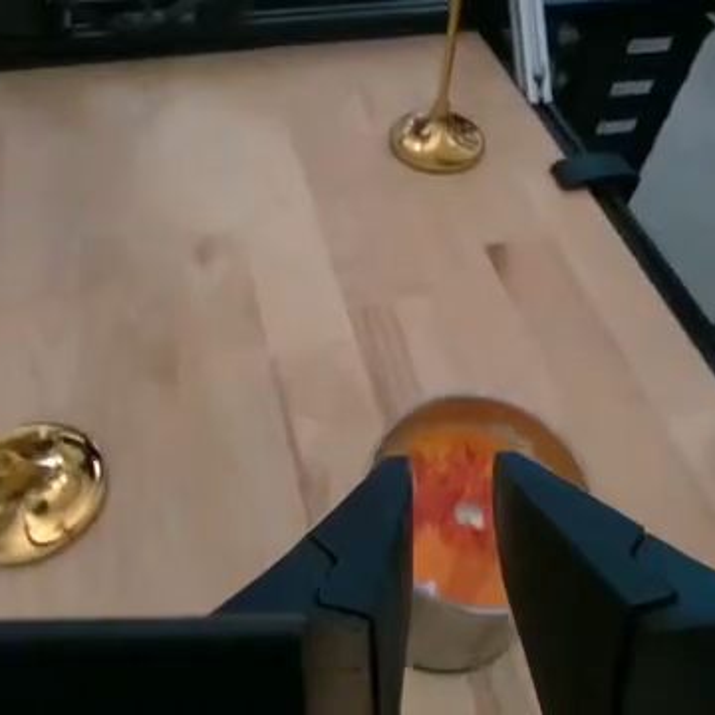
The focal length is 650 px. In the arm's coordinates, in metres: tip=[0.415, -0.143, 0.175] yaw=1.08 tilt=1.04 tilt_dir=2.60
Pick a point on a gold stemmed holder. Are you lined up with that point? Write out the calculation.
Gold stemmed holder: pixel (30, 487)
Where the gripper would land if it went straight down: (376, 701)
Offset right in the picture: about -0.148 m
Offset up in the picture: about 0.075 m
Picture right, in the arm's axes = (cos(yaw), sin(yaw)) = (cos(1.08), sin(1.08)) = (0.471, 0.882)
Picture up, in the arm's axes = (-sin(yaw), cos(yaw)) = (-0.882, 0.471)
Move = offset right * picture right + offset up * picture up = -0.148 * (0.471, 0.882) + 0.075 * (-0.882, 0.471) = (-0.136, -0.095) m
Target = tip + move = (0.415, -0.143) + (-0.136, -0.095) = (0.279, -0.238) m
Length of the move = sqrt((-0.136)^2 + (-0.095)^2) = 0.166 m
Lined up (within 0.02 m)? 0.166 >= 0.02, so no
